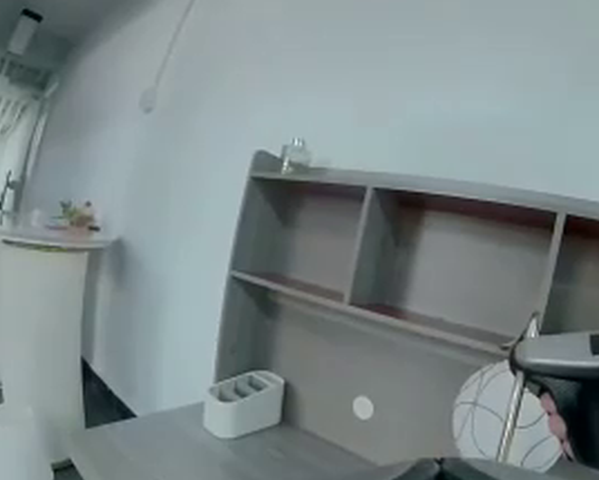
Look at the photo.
> how far apart the spot at pixel x=577, y=190 and the spot at pixel x=307, y=476
[A] 1524 millimetres [B] 1039 millimetres [C] 708 millimetres [D] 2236 millimetres
C
> how far apart the spot at pixel x=548, y=159 and the spot at pixel x=197, y=106
[A] 270 millimetres [B] 543 millimetres [C] 2207 millimetres [D] 1095 millimetres
D
> how far apart the spot at pixel x=392, y=449 and the spot at pixel x=434, y=478
[A] 606 millimetres [B] 1223 millimetres [C] 300 millimetres
A
> Estimate depth: the spot at pixel x=407, y=434.
[A] 549 millimetres [B] 261 millimetres
A
